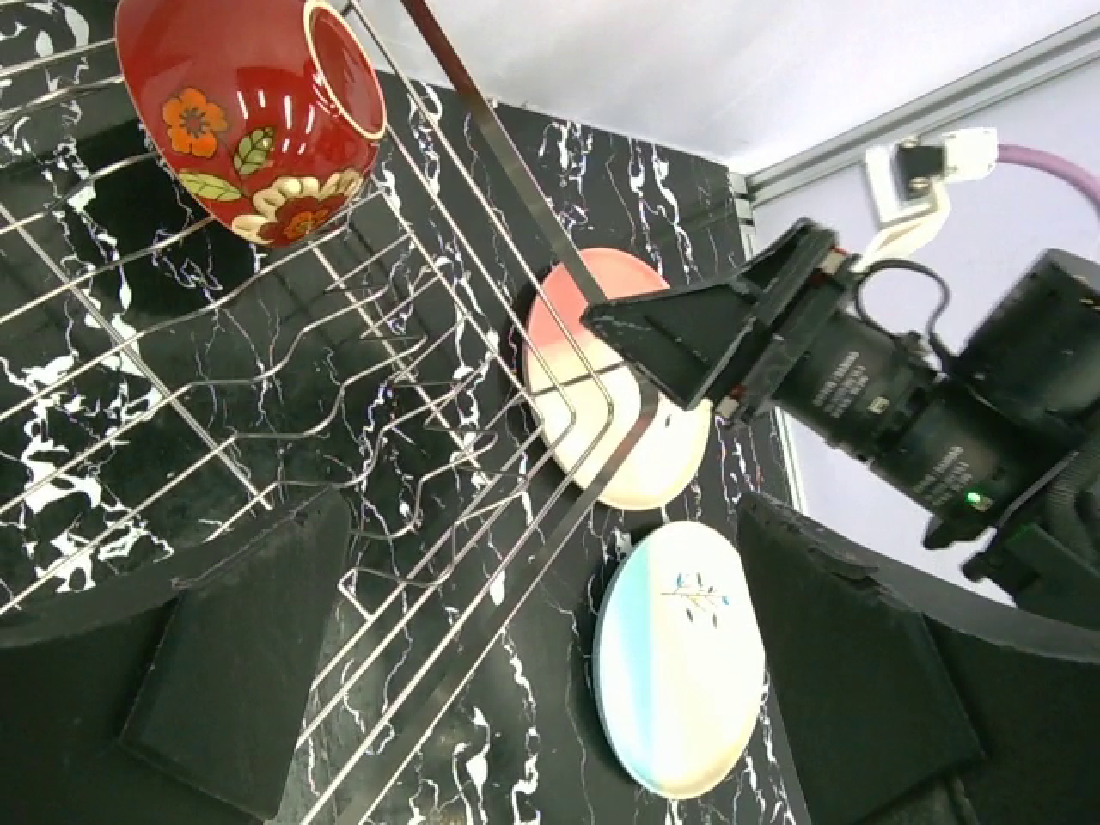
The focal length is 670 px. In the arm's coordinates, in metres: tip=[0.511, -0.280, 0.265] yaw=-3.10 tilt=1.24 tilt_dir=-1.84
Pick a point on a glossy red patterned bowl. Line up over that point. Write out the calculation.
Glossy red patterned bowl: at (258, 93)
Spot straight below the gripper: (213, 547)
Offset right in the picture ≈ -0.039 m, after correcting for the viewing angle (in raw pixels, the point is right of the landing spot)
Offset up in the picture ≈ 0.165 m
Picture right, in the arm's axes = (cos(yaw), sin(yaw)) = (cos(-3.10), sin(-3.10)) = (-0.999, -0.042)
Picture up, in the arm's axes = (-sin(yaw), cos(yaw)) = (0.042, -0.999)
Move = offset right × picture right + offset up × picture up = -0.039 × (-0.999, -0.042) + 0.165 × (0.042, -0.999) = (0.046, -0.163) m
Target = tip + move = (0.511, -0.280) + (0.046, -0.163) = (0.557, -0.443) m
Distance to move = √(0.046² + (-0.163)²) = 0.169 m
Already lined up (within 0.02 m)? 0.169 ≥ 0.02, so no
